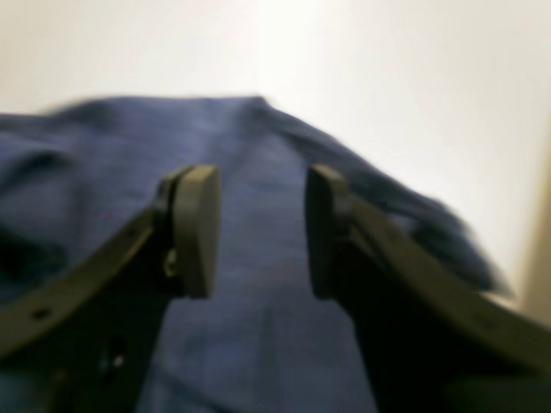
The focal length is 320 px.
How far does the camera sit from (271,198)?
251mm

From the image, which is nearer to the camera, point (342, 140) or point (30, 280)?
point (30, 280)

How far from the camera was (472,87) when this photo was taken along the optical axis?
31.6 centimetres

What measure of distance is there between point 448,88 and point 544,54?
0.13 m

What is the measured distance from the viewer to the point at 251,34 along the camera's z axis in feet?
1.00

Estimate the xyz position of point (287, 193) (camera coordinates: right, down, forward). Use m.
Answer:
(0.010, -0.011, 0.254)

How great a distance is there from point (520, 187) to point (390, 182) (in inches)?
4.91

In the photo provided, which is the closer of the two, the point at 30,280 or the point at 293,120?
the point at 30,280

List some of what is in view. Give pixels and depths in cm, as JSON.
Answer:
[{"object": "t-shirt", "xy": [258, 143], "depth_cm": 26.8}]

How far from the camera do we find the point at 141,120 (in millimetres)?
259

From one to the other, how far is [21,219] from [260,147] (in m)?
0.18

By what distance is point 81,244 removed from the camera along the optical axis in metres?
0.20

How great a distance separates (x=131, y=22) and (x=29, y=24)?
0.304ft

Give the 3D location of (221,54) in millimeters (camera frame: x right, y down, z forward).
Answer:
(-51, -142, 293)

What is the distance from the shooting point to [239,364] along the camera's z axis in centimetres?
21.5

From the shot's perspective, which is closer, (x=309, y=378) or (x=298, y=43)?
(x=309, y=378)

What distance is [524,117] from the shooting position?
1.031ft

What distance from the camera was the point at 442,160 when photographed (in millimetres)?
287
